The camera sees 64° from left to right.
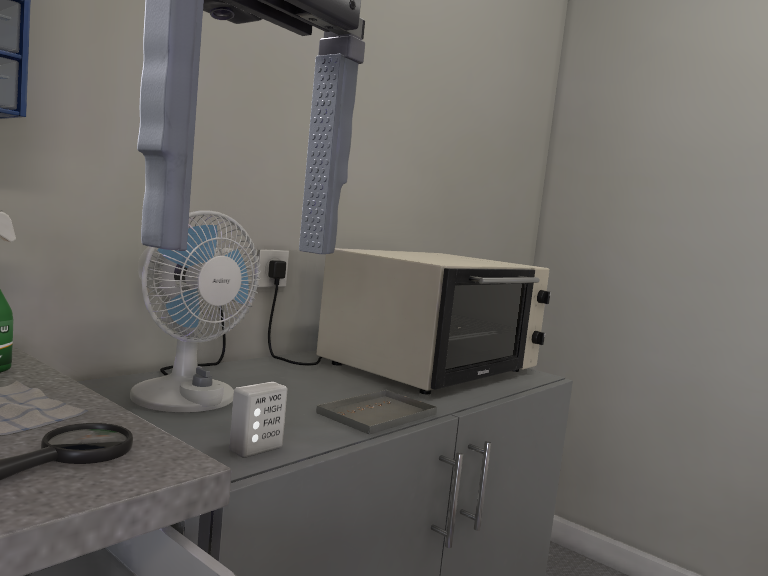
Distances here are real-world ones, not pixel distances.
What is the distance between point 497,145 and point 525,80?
0.275 m

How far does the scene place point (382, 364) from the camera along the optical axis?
1250 mm

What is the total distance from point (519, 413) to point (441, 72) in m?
0.998

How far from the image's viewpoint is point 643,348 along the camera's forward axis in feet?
6.874

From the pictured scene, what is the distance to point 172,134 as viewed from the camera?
0.234 m

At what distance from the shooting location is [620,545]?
7.039 ft

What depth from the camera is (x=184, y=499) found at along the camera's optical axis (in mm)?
578

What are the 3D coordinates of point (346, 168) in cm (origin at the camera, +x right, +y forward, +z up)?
(-1.9, 31.8, 6.2)

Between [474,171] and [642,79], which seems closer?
[474,171]

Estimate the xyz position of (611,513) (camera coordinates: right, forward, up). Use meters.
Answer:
(0.809, 2.176, -0.802)

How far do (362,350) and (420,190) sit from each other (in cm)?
63.8

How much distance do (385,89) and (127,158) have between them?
725mm

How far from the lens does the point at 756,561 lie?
1.888 metres

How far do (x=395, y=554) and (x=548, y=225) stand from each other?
1.587 metres

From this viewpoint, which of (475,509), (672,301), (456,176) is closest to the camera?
(475,509)

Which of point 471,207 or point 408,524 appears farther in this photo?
point 471,207

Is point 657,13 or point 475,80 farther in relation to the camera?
point 657,13

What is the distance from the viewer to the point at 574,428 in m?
2.259

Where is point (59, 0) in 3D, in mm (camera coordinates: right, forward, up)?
(-516, 972, 457)

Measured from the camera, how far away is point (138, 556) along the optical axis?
65.5cm

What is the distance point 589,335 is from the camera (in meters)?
2.216

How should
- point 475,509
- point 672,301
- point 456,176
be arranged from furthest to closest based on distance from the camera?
point 672,301
point 456,176
point 475,509

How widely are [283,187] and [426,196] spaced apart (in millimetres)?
536
